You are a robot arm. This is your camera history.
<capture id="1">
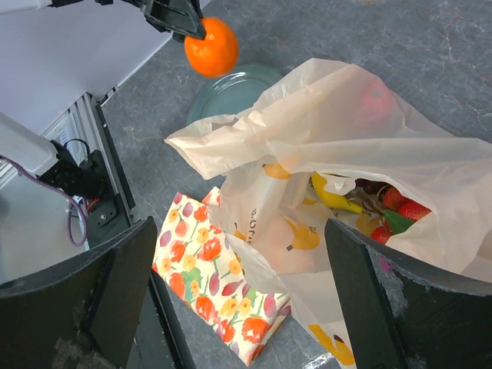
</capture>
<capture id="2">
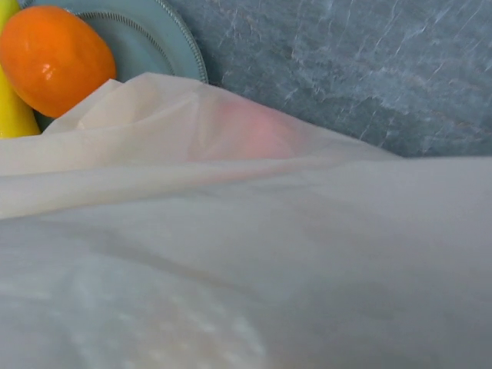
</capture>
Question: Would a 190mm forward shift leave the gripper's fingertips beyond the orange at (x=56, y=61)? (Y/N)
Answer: Y

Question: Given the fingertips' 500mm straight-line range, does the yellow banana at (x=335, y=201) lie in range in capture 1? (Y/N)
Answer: Y

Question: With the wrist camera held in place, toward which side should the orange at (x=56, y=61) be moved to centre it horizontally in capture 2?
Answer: right

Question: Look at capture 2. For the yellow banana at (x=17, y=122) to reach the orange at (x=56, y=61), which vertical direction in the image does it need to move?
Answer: up

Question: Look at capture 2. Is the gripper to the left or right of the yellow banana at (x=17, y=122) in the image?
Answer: right

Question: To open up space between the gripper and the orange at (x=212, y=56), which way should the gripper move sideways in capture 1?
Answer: right

